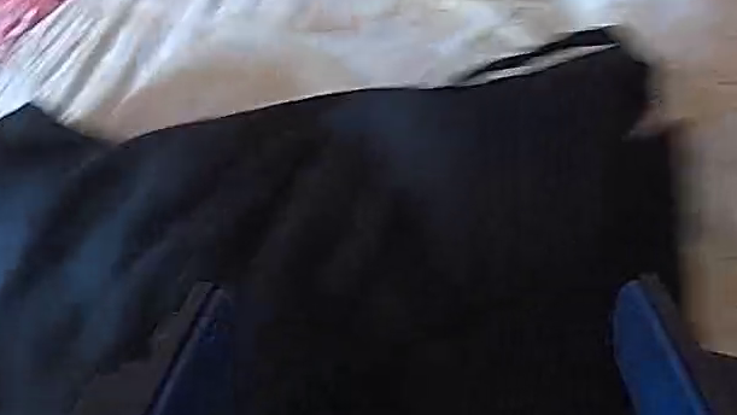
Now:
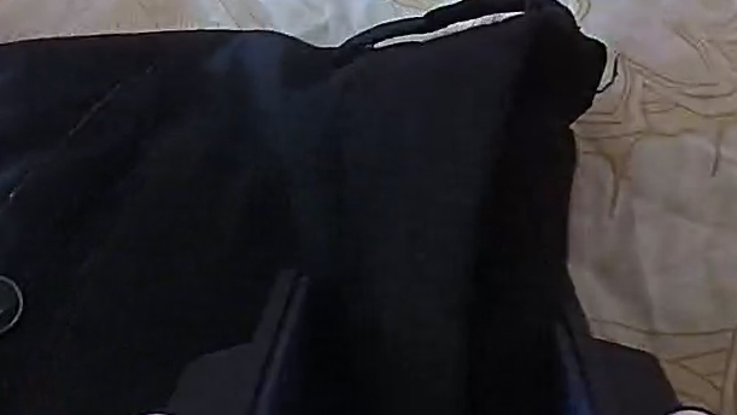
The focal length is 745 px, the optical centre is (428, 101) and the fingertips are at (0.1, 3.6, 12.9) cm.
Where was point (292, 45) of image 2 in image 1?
[410, 90]
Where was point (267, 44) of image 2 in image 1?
[389, 92]
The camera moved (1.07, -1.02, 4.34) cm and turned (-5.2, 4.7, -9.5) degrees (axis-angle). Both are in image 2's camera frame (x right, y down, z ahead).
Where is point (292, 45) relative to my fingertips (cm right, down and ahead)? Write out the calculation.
Match in image 1: (410, 90)
Lens distortion: small
Corrected for the turn = (410, 90) rotated by (5.2, -4.7, 9.5) degrees = (356, 14)
Disparity in x = 356 - 292 = 64 px
Pixels from centre = 356 - 428 = -72 px
Depth = (focal length * move right - pixels from centre * move ahead) / disparity = (745 * 1.07 - (-72) * 4.34) / 64 = (797.15 - (-312.48)) / 64 = 1109.63 / 64 = 17.3 cm
Right of the camera = (x - centre x) * depth / focal length = (292 - 428) * 17.3 / 745 = -3.2 cm
Down from the camera = (y - centre y) * depth / focal length = (45 - 101) * 17.3 / 745 = -1.3 cm
Offset = (right, down, depth) - fingertips = (-3.2, -1.3, 17.3) - (0.1, 3.6, 12.9) = (-3.3, -4.9, 4.4) cm
If I closed now, would that point be between the fingertips? no
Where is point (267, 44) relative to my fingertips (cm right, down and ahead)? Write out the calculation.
Match in image 1: (389, 92)
Lens distortion: small
Corrected for the turn = (389, 92) rotated by (5.2, -4.7, 9.5) degrees = (335, 13)
Disparity in x = 335 - 267 = 68 px
Pixels from centre = 335 - 428 = -93 px
Depth = (focal length * move right - pixels from centre * move ahead) / disparity = (745 * 1.07 - (-93) * 4.34) / 68 = (797.15 - (-403.62)) / 68 = 1200.77 / 68 = 17.7 cm
Right of the camera = (x - centre x) * depth / focal length = (267 - 428) * 17.7 / 745 = -3.8 cm
Down from the camera = (y - centre y) * depth / focal length = (44 - 101) * 17.7 / 745 = -1.4 cm
Offset = (right, down, depth) - fingertips = (-3.8, -1.4, 17.7) - (0.1, 3.6, 12.9) = (-3.9, -5.0, 4.8) cm
If I closed now, would that point be between the fingertips? no
